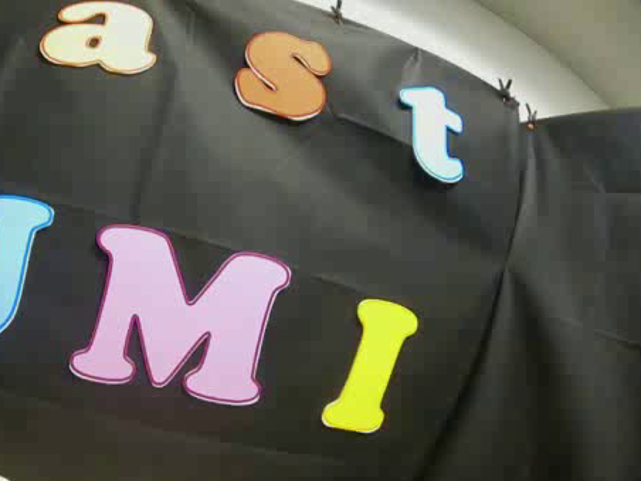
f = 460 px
1. Give the depth of the point at [95, 94] relative to the camera. Give it in inches. Roughly is fine. Format: JSON
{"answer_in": 33}
2. Find the distance between the point at [220, 209] and the camera. Give it in inches. Roughly is fine. Format: JSON
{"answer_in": 35}
3. From this vantage point, how far off is the point at [424, 319] (inches)? Roughly is fine. Format: JSON
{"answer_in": 41}
4. Between the point at [95, 94] and the point at [281, 412], how far is it (inches)? Roughly is fine. Format: JSON
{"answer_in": 33}
5. Could you figure out which of the point at [238, 463] and the point at [16, 292] is farther away? Format: JSON
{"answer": "point at [238, 463]"}
6. In this picture, how far from the camera is the point at [281, 412] (inches)? Roughly is fine. Format: JSON
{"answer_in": 34}
7. Range to the point at [87, 100] (inches)? Roughly is fine. Format: JSON
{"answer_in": 33}
